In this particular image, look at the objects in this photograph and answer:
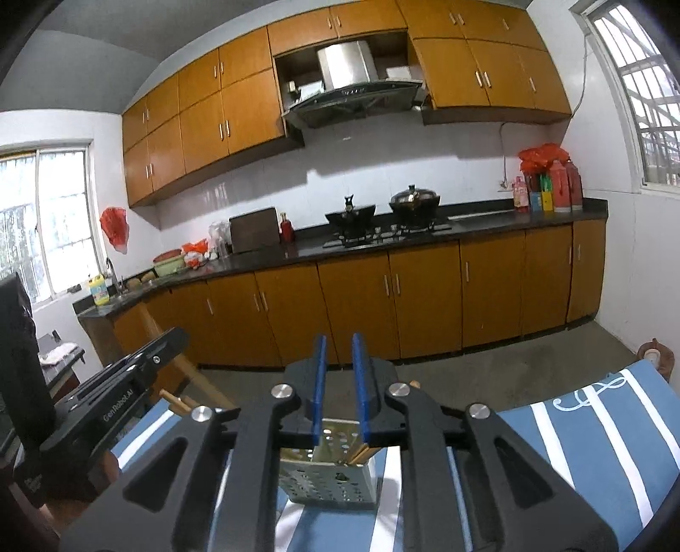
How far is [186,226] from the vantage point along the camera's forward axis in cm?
209.7

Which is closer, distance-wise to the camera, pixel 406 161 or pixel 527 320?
pixel 527 320

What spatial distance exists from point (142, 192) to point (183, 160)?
564 mm

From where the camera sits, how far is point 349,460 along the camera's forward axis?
0.212 metres

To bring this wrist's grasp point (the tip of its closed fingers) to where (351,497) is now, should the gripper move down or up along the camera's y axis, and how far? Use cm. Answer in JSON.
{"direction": "down", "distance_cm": 24.2}

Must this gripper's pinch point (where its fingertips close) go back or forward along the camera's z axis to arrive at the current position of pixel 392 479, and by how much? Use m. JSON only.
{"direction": "forward", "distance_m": 0.165}

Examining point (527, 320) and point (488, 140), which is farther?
point (488, 140)

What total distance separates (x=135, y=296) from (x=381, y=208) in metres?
1.814

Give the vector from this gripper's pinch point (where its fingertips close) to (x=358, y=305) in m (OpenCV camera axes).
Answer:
(0.104, 0.121, 1.301)

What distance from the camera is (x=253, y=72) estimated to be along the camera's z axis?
1.277m

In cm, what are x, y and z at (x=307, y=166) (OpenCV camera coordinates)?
(-23.5, -82.0, 179.7)

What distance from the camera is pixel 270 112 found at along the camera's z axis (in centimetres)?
136.4

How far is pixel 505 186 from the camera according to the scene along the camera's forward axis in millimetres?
1583

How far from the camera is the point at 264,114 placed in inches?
54.00

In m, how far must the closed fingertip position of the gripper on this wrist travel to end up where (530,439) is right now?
0.406

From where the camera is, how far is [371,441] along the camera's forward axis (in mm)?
65

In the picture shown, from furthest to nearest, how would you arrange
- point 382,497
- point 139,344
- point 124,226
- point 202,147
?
1. point 124,226
2. point 202,147
3. point 139,344
4. point 382,497

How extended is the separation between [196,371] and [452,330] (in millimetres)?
1895

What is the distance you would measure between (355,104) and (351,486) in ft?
5.644

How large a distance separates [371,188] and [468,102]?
91.9 centimetres

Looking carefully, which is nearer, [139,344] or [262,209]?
[139,344]

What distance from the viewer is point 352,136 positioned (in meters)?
1.685

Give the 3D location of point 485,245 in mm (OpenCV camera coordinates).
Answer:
(776, -168, 1222)

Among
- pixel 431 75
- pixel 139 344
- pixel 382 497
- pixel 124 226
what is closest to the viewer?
pixel 382 497

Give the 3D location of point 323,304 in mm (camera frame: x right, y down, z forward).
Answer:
(-85, 153, 1459)

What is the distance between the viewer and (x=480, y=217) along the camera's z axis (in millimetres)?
1528

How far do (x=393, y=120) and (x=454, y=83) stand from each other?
562 mm
